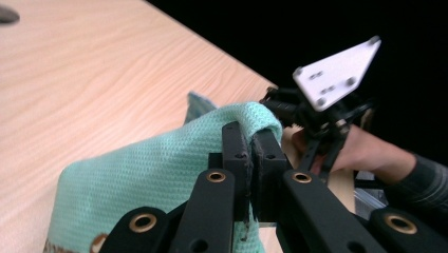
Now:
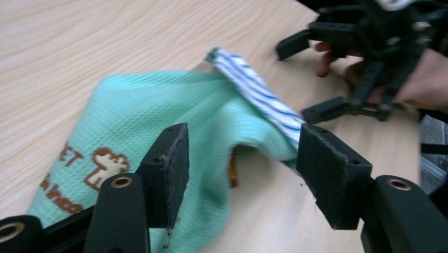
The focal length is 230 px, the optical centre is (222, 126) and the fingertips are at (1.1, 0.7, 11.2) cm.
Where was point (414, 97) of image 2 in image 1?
[345, 166]
